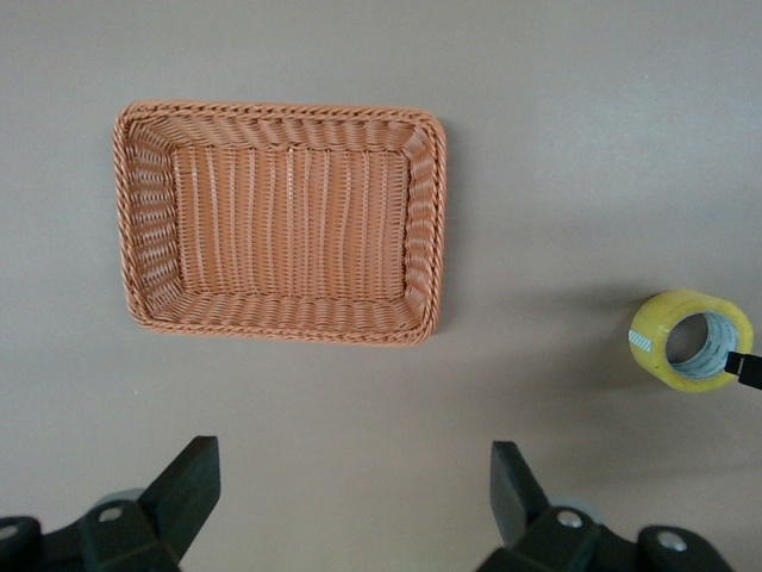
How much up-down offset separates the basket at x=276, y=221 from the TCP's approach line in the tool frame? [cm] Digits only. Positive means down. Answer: -11
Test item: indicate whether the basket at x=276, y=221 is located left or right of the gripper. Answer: left
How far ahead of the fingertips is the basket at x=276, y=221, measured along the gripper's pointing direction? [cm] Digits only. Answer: 39
